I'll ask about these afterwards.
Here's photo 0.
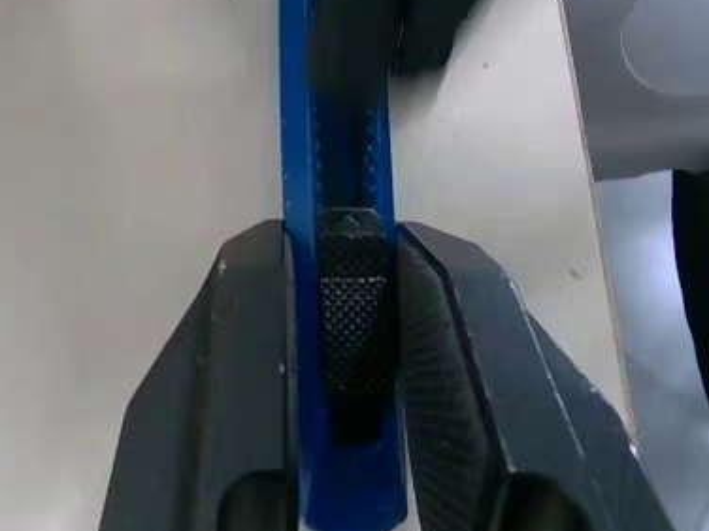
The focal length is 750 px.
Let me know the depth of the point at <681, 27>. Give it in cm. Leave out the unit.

28.5

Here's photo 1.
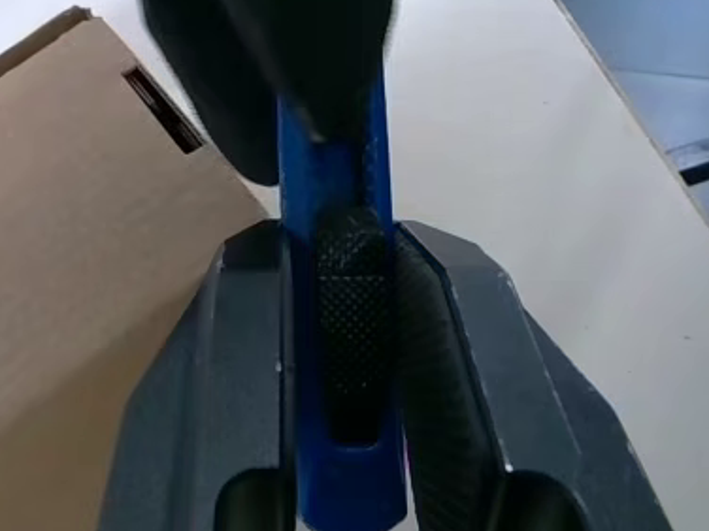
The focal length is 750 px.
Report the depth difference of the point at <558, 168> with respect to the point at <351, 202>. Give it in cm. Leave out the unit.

12.6

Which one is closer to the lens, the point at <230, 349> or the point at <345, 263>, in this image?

point at <230, 349>

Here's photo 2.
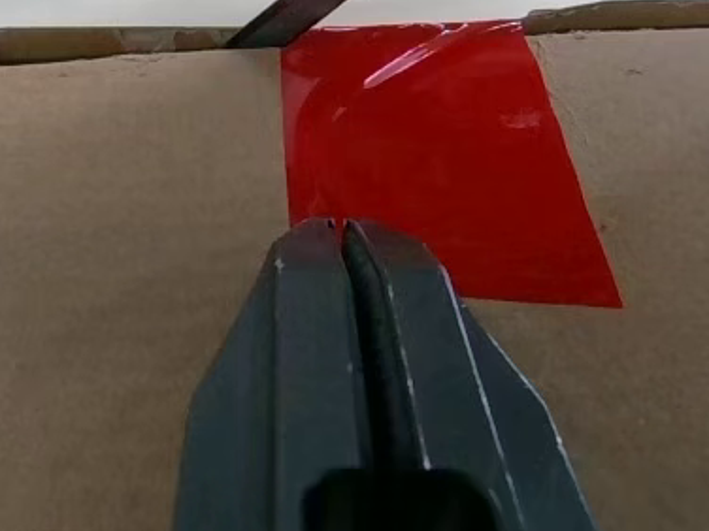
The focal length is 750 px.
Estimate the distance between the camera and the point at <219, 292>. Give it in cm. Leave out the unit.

10.1

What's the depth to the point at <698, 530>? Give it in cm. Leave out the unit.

9.2

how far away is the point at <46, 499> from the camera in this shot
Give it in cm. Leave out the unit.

8.5

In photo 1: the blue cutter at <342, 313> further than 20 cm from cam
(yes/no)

no

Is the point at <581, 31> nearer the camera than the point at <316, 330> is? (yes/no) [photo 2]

no

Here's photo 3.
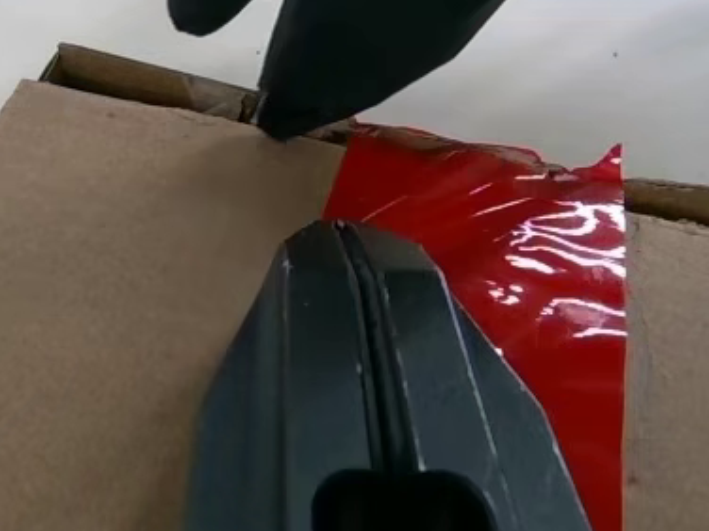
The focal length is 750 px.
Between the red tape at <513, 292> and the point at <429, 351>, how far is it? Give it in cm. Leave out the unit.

3.7

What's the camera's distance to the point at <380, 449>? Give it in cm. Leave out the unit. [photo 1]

9.2

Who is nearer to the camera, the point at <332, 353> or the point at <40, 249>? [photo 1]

point at <332, 353>

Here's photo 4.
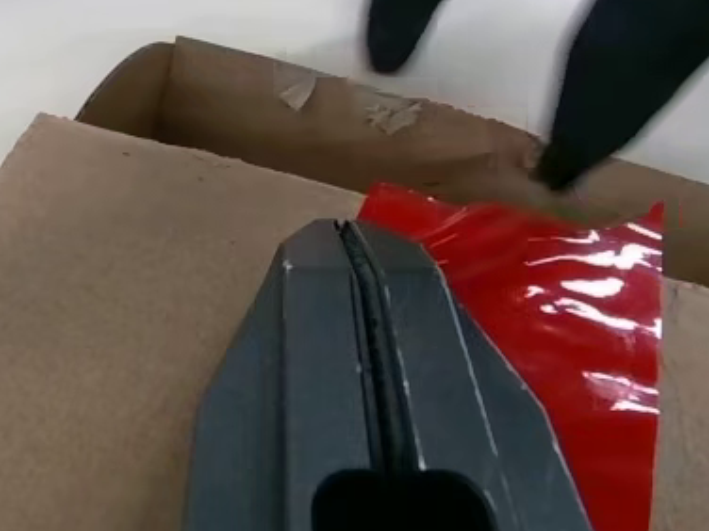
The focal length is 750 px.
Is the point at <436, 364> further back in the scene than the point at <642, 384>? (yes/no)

no

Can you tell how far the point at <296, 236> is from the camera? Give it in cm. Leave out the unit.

8.7

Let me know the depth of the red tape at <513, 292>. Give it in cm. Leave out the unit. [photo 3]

10.1

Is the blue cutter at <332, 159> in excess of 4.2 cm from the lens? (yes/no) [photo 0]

yes

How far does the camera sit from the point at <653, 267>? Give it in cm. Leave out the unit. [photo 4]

10.4

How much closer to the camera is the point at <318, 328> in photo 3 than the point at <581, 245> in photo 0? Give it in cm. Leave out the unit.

5.5

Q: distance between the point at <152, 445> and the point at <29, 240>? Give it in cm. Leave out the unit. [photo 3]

3.4

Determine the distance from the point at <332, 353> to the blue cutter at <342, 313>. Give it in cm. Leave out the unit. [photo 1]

0.5

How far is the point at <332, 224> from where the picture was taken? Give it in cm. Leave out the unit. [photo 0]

9.5

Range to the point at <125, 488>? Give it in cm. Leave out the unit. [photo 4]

8.2

